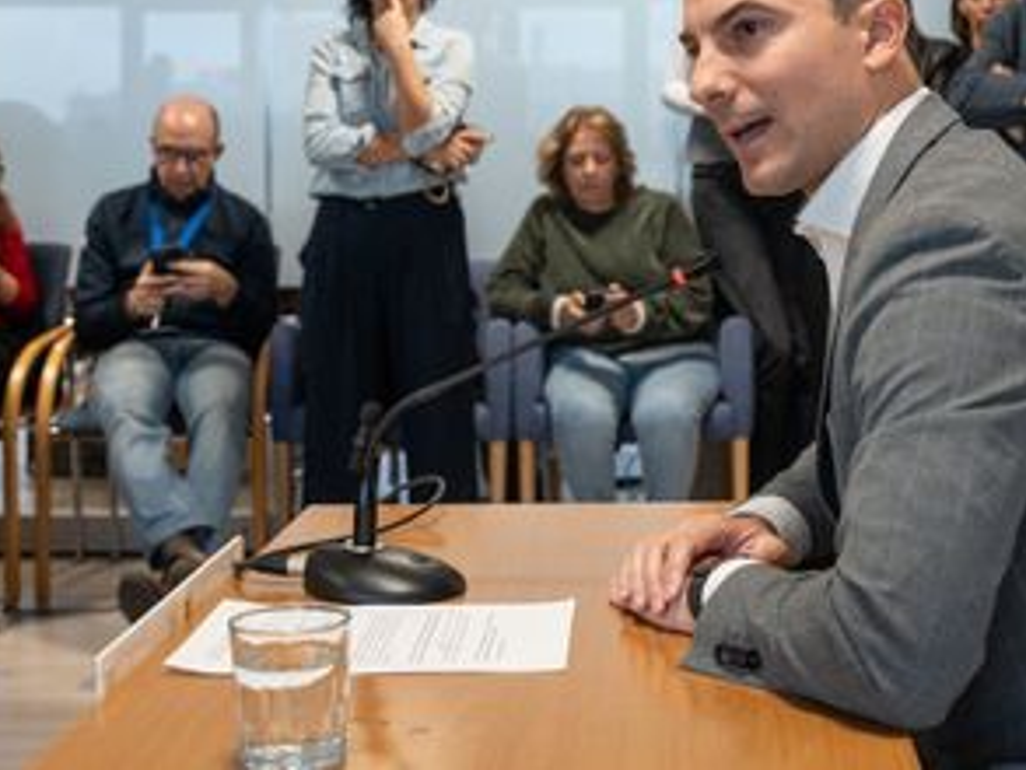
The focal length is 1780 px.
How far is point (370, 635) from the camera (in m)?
1.555
